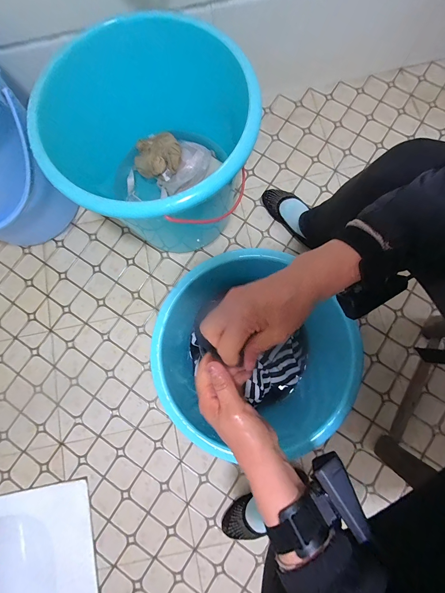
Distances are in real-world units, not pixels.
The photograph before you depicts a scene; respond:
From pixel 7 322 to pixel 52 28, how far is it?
0.75 m

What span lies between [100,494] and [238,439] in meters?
0.67

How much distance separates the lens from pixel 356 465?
692 millimetres

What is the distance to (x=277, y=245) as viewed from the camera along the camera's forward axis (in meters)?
0.78

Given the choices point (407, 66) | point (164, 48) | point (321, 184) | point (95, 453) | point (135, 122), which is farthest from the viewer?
point (407, 66)

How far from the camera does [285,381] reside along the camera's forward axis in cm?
60.1

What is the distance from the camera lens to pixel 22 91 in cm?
67.9

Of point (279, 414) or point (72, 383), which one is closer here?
point (279, 414)

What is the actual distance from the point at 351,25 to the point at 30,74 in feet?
2.91

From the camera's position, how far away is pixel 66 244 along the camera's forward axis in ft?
2.67

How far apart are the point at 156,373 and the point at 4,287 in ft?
2.19

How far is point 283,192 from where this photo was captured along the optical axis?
2.578 feet

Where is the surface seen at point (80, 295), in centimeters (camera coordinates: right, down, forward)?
(-41.1, -0.4, 78.8)

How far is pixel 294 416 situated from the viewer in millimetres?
591

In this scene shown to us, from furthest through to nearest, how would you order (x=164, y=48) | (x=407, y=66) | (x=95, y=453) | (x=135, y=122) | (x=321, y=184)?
(x=407, y=66), (x=321, y=184), (x=95, y=453), (x=135, y=122), (x=164, y=48)

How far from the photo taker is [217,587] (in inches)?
26.63

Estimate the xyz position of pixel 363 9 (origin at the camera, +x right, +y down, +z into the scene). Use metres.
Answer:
(0.382, -0.782, 0.718)

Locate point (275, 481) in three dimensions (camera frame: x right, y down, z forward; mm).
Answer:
(51, 178, 263)

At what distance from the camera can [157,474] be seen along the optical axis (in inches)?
28.26

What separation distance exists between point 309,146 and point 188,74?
1.424 feet

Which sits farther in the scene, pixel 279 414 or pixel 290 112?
pixel 290 112

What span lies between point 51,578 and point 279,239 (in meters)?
1.26

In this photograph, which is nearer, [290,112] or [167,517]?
[167,517]
